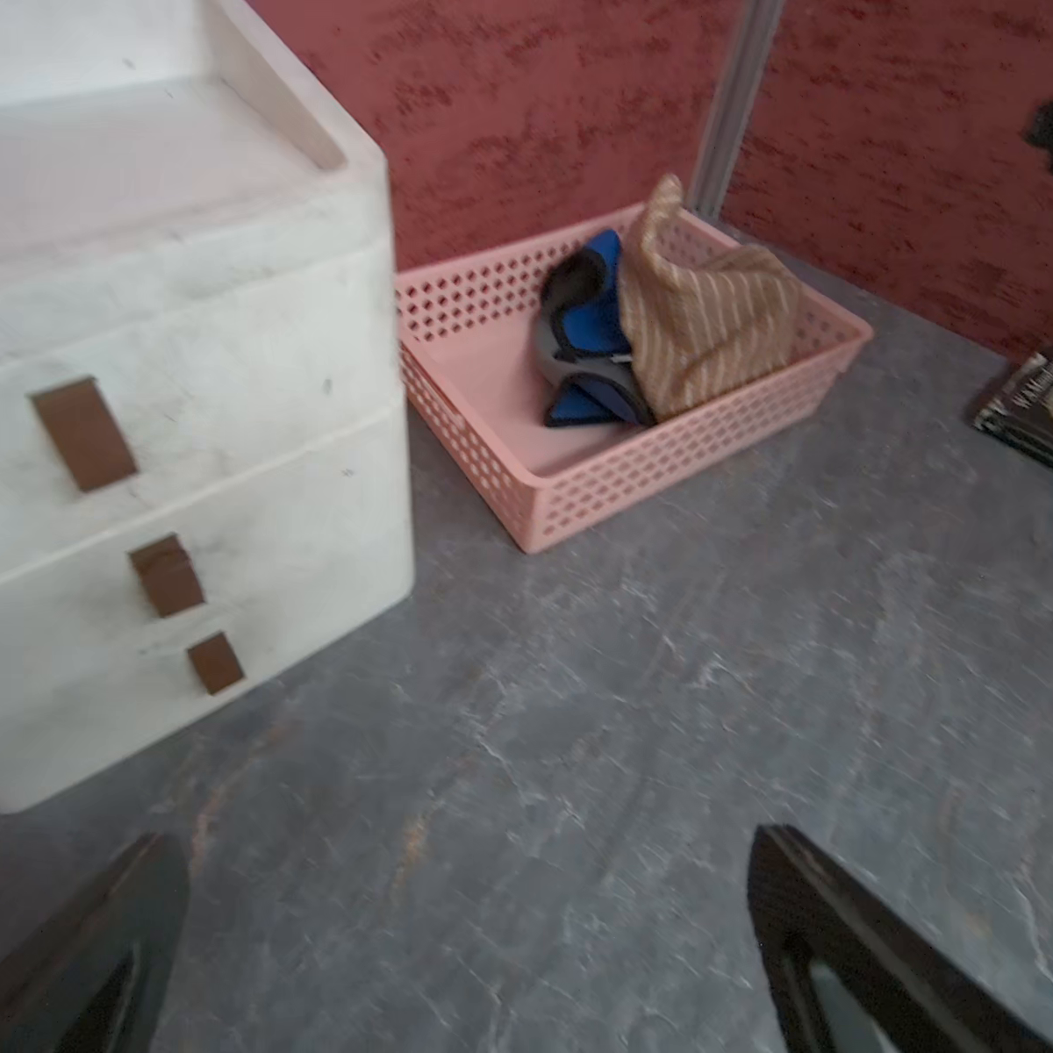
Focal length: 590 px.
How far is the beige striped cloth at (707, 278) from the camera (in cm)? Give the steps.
Real size ≈ 13.7 cm
Opposite edges: (620, 319), (768, 251)
Size in pixels = √((768 − 620)² + (319 − 251)²) = 163 px
Distance from the camera = focal length × real size / size in pixels = 590 × 13.7 / 163 = 49.6 cm
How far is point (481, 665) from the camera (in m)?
0.375
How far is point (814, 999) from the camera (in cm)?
8.1
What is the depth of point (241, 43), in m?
0.269
